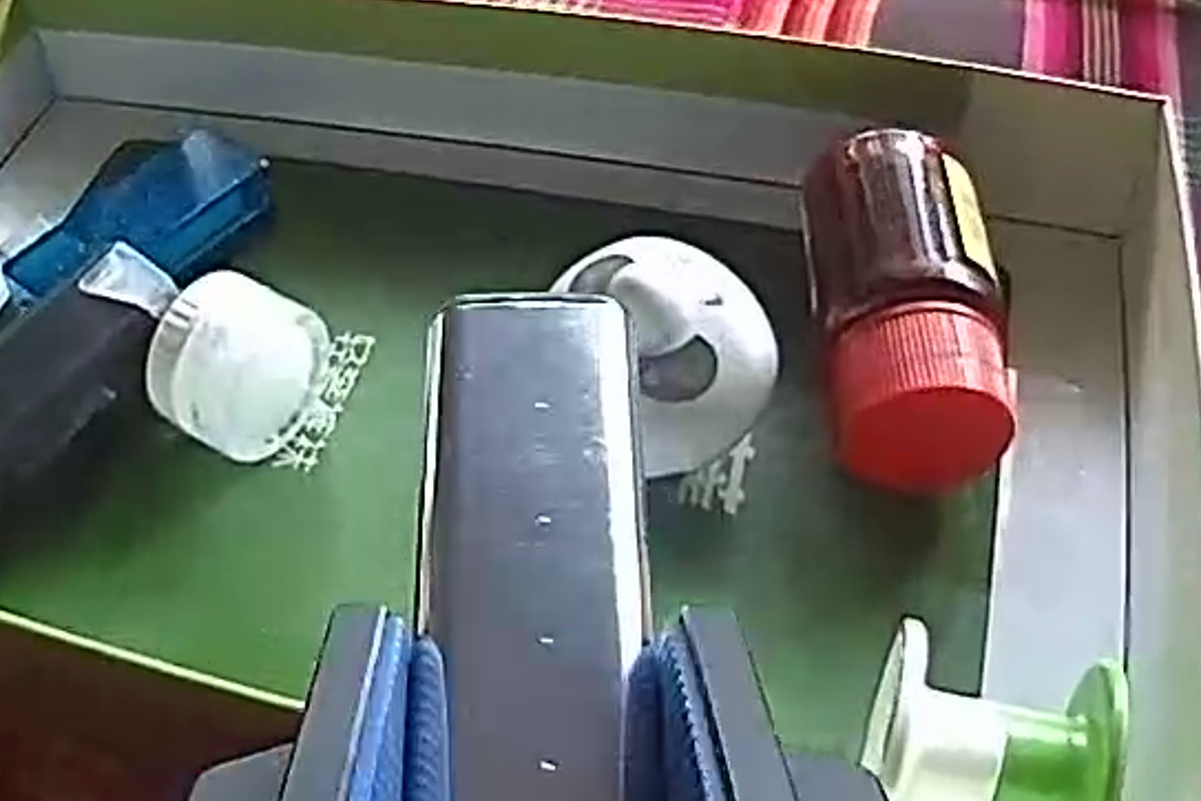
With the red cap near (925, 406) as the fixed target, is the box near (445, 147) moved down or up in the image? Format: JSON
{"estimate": "down"}
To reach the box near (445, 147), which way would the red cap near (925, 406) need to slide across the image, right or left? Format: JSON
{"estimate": "left"}
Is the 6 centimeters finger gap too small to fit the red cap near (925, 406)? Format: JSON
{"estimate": false}
